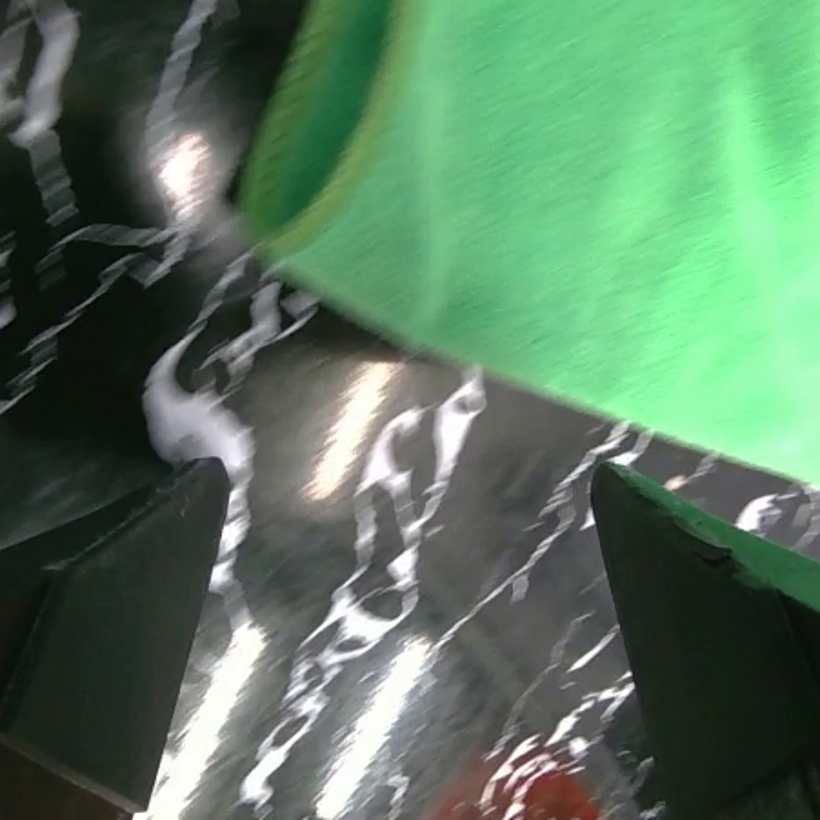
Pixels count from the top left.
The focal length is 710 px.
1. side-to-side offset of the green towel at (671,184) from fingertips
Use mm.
Right: 62 mm
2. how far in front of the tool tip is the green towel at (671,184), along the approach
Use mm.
63 mm
